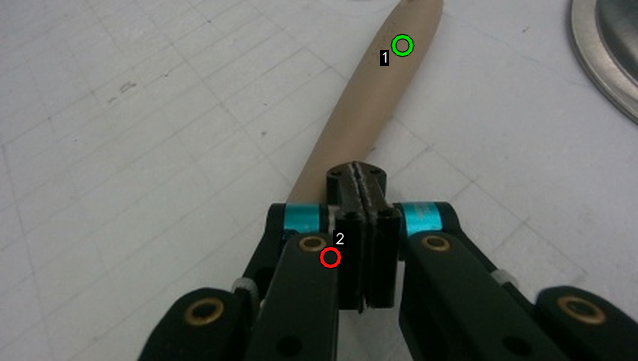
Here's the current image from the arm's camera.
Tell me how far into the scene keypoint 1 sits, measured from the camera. It's 4.1 inches away.
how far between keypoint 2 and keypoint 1 About 3.0 inches apart.
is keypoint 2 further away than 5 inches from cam no
